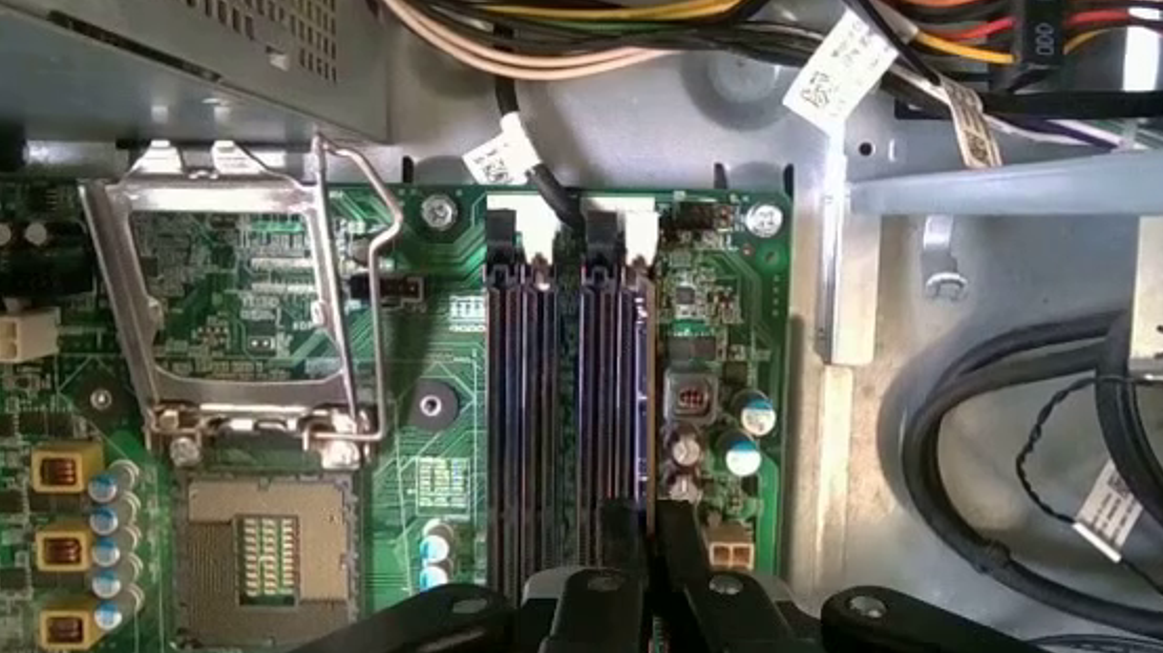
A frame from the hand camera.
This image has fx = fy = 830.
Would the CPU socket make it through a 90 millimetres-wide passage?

yes

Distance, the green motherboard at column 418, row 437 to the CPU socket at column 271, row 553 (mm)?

44

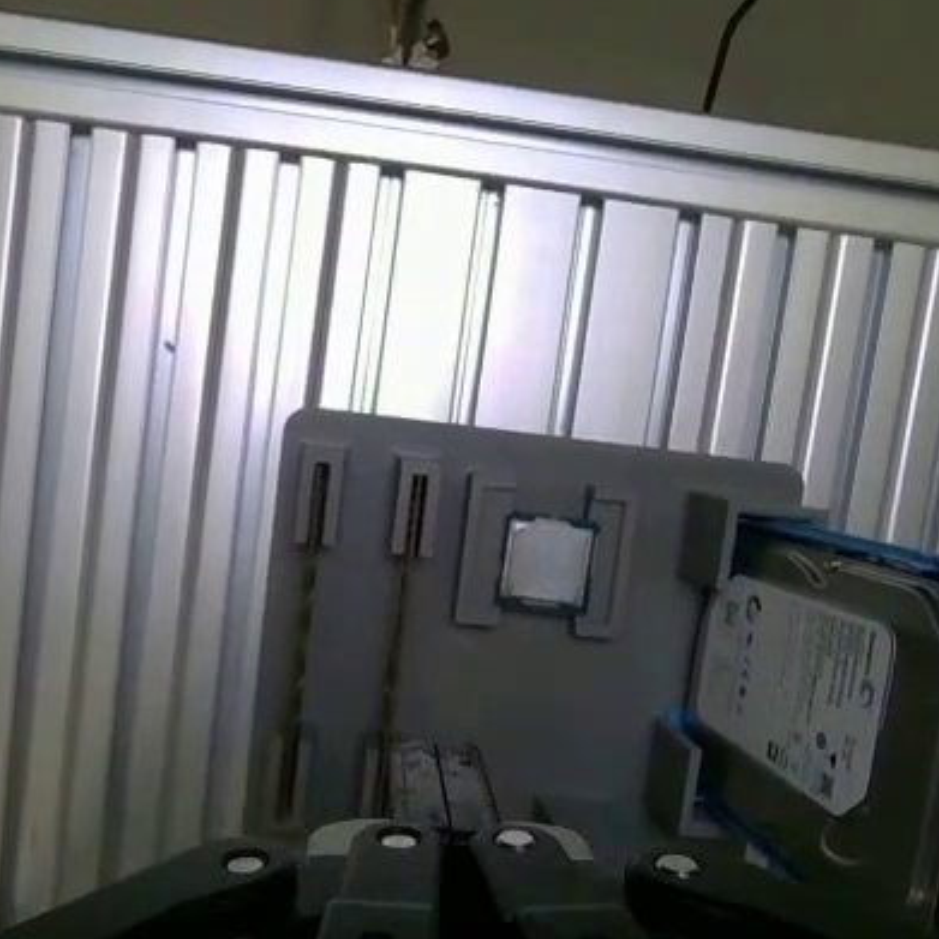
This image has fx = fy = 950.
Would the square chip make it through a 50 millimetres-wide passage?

yes

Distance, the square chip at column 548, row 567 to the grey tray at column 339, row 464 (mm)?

89

